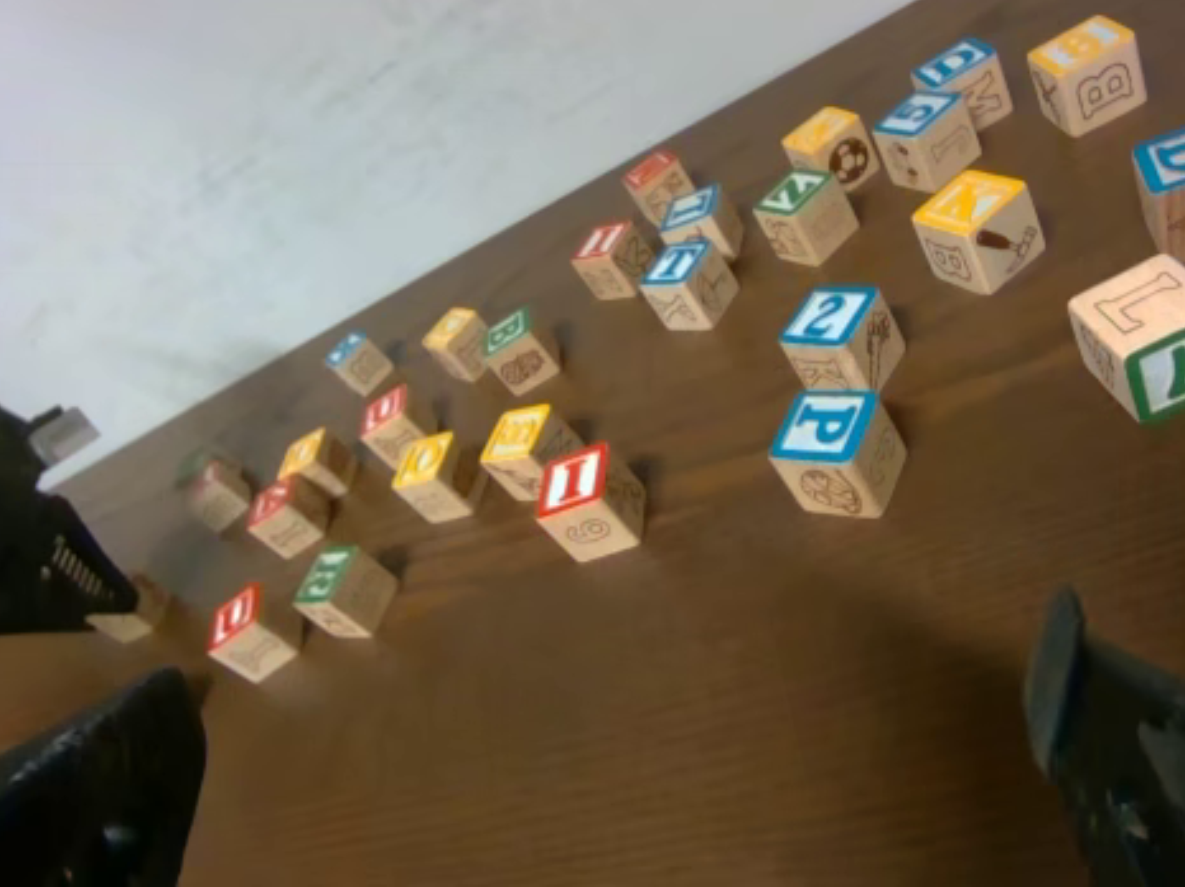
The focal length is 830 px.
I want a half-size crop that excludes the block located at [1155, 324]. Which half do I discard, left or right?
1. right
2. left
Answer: 1. right
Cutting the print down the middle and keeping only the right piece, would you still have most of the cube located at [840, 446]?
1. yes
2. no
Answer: 1. yes
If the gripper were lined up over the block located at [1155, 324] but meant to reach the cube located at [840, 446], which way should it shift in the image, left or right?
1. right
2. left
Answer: 2. left
